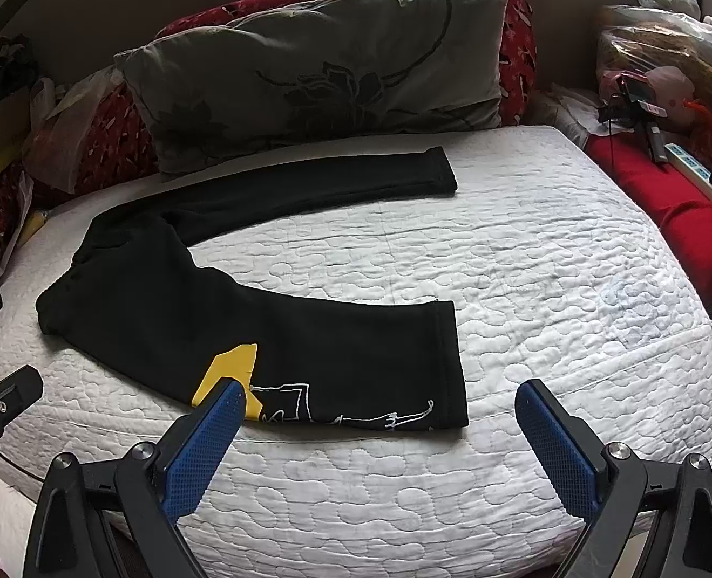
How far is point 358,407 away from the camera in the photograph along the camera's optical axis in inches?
8.38

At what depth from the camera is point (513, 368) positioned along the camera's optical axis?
223 millimetres

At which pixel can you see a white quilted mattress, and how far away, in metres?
(558, 259), 0.280 metres

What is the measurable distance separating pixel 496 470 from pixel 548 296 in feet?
0.516

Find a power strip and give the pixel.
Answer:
(699,173)

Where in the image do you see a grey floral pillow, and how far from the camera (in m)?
(327, 75), 0.422 m

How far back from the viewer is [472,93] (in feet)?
1.458

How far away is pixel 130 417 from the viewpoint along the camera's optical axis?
0.220 meters

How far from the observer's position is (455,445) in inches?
7.74

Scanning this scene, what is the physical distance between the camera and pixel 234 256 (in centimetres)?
32.7

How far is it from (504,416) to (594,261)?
19.5 centimetres

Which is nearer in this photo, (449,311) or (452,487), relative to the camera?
(452,487)

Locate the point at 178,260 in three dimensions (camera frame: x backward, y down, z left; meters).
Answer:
(-0.299, -0.028, 0.179)

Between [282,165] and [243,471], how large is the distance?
36.9 centimetres

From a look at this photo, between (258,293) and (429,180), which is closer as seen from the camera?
(258,293)

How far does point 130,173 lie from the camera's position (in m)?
0.594

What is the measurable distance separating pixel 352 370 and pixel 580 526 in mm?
207

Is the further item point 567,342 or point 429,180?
point 429,180

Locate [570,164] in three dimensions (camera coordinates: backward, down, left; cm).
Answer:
(-39.9, -19.0, -32.3)

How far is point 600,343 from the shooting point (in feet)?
0.719
